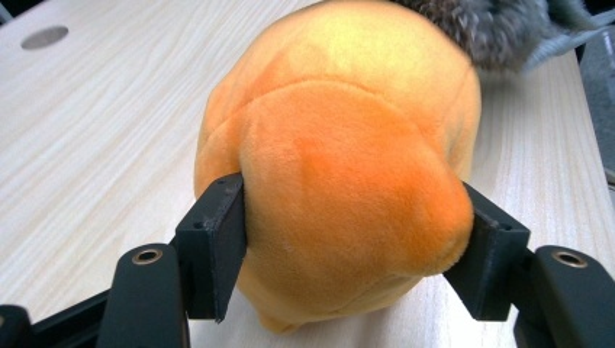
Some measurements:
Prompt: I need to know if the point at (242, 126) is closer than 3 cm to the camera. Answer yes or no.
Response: No

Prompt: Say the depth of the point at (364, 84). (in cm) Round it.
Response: 8 cm

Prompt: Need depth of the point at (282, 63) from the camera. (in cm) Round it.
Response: 8 cm

